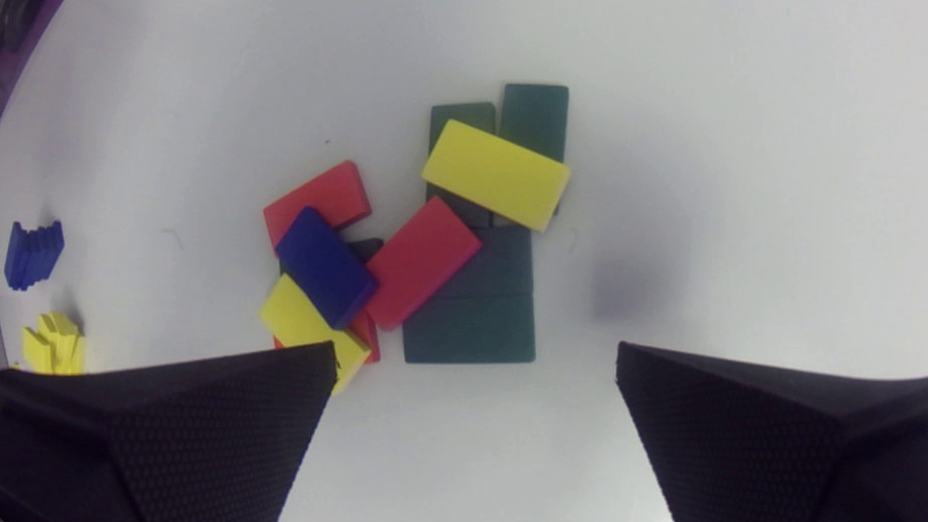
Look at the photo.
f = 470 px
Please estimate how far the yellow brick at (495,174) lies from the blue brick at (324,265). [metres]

0.062 m

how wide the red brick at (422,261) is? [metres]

0.022 m

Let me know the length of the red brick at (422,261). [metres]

0.043 m

